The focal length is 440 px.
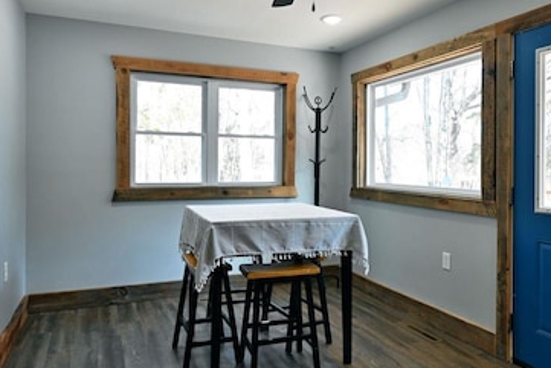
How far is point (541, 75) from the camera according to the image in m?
2.61

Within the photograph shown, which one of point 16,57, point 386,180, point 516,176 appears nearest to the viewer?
point 516,176

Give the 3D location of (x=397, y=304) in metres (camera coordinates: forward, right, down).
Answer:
(3.88, 1.07, 1.04)

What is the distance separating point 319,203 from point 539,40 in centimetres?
272

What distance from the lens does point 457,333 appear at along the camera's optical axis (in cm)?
326

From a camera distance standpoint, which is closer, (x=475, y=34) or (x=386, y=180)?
(x=475, y=34)

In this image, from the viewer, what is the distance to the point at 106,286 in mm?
4046

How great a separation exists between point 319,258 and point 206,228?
0.81 metres

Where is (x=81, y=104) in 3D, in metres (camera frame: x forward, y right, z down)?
(3.94, -1.70, -0.70)

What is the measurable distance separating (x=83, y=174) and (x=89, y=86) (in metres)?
0.78

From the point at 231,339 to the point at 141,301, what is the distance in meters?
1.68

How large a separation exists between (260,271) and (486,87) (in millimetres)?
1966

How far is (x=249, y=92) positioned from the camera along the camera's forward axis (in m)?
4.56

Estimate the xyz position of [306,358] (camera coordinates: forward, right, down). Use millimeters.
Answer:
(2984, 206, 1147)

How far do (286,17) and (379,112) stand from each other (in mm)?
1358

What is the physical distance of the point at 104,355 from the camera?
3008mm

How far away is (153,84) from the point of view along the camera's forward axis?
13.8 feet

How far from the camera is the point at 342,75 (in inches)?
189

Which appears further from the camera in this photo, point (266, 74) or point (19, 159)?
point (266, 74)

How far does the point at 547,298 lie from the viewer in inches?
104

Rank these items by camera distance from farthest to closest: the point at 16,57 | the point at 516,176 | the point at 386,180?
the point at 386,180
the point at 16,57
the point at 516,176

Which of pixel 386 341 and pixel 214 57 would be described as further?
pixel 214 57

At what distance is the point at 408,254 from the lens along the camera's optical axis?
381cm
